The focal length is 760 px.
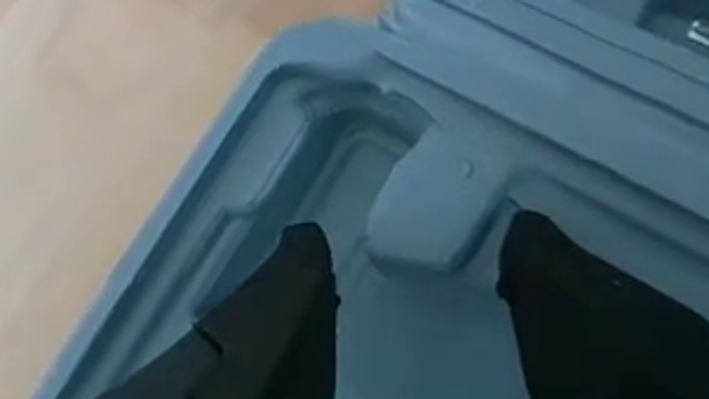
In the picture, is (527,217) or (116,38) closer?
(527,217)

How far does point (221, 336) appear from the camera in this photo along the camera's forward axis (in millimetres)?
73

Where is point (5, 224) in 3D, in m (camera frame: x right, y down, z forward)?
(-0.065, 0.004, 0.142)

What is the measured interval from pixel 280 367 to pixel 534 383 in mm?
42

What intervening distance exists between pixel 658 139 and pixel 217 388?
7.4 centimetres

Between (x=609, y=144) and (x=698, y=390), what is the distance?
0.165 feet

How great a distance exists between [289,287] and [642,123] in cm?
5.7

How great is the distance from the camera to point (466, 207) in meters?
0.112

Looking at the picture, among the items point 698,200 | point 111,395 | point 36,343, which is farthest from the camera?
point 36,343

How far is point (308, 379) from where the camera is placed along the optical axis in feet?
0.278

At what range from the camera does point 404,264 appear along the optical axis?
4.47 inches

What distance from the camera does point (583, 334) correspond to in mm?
82

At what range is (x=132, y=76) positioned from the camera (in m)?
0.142

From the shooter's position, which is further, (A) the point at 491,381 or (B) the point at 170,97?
(B) the point at 170,97

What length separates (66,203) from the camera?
0.460 ft

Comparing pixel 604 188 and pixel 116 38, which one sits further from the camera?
pixel 116 38

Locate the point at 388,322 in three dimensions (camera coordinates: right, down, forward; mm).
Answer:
(5, 19, 120)

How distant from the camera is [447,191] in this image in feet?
0.370

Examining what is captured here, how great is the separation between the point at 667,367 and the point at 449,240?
0.047m

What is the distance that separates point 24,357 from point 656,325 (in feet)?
0.353

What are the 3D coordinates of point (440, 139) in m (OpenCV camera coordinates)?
(0.013, -0.009, 0.114)

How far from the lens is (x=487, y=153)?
11.3 cm

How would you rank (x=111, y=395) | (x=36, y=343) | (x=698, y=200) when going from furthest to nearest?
1. (x=36, y=343)
2. (x=698, y=200)
3. (x=111, y=395)
